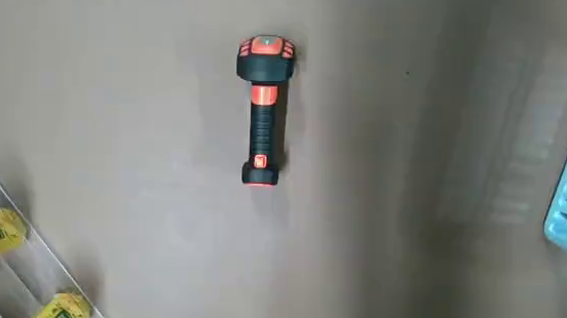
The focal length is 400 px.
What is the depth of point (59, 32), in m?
0.541
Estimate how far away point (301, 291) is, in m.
0.606
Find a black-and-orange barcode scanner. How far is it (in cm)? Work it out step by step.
Position in the image: (265, 58)
Edge pixels: (254, 185), (268, 35)
Span in pixels = √((268 − 254)² + (185 − 35)²) = 151 px
Physical span ≈ 18.3 cm
Depth = focal length × physical span / span in pixels = 400 × 18.3 / 151 = 48.5 cm
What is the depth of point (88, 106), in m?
0.561
